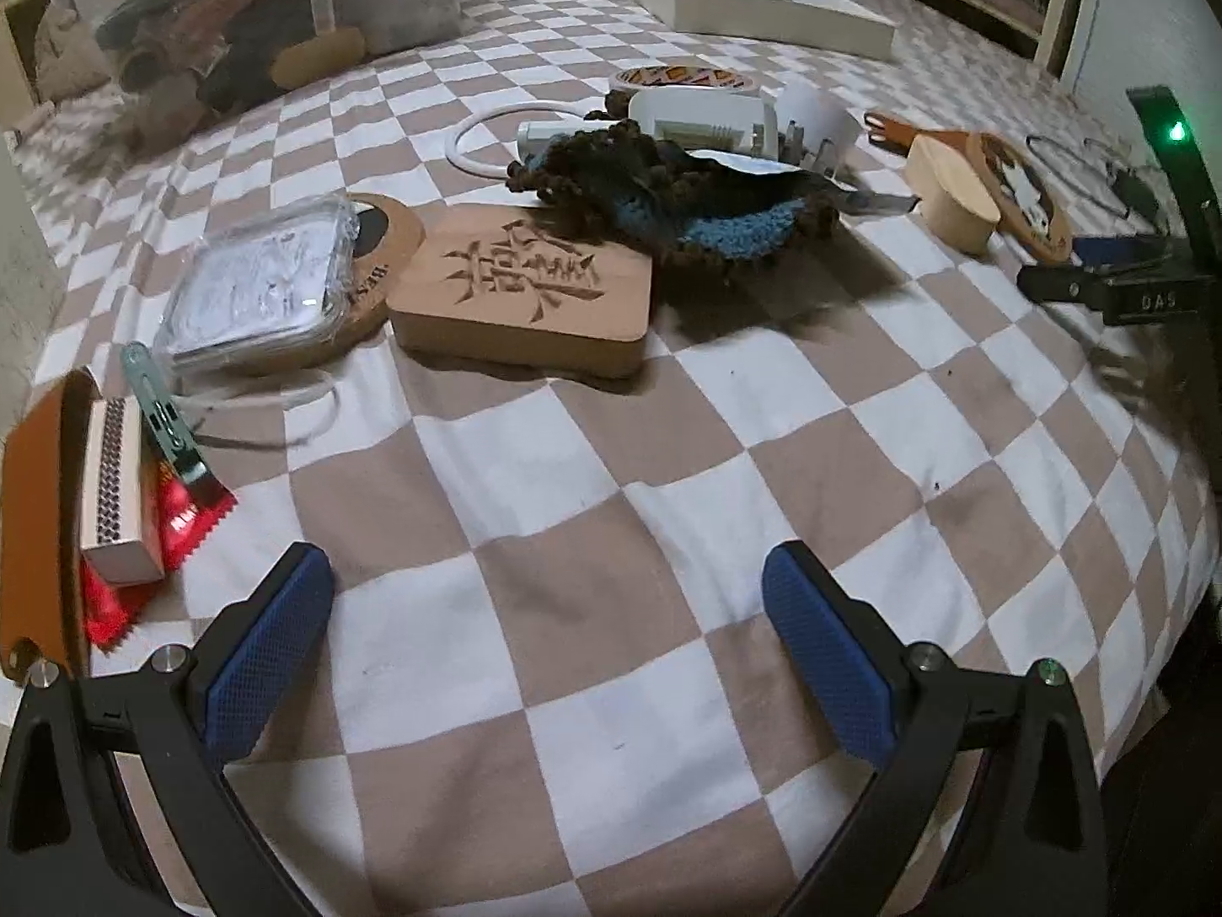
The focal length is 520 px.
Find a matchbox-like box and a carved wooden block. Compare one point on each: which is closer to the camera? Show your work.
Matchbox-like box: at (114, 479), depth ≈ 10.1 cm
Carved wooden block: at (523, 286), depth ≈ 14.6 cm
Compare the depths: 10.1 < 14.6
Closer: matchbox-like box
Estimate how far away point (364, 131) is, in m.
0.262
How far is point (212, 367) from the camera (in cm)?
14.2
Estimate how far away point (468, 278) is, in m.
0.151
